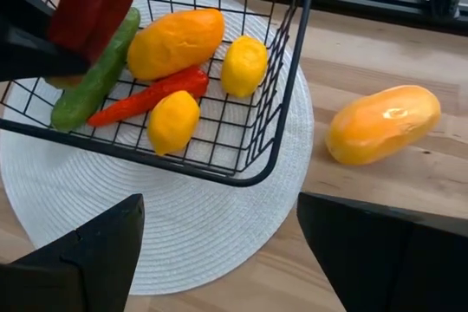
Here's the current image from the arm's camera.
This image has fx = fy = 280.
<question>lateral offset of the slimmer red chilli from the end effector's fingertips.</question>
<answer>Left 0.06 m</answer>
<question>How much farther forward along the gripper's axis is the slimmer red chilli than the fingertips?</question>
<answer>0.22 m</answer>
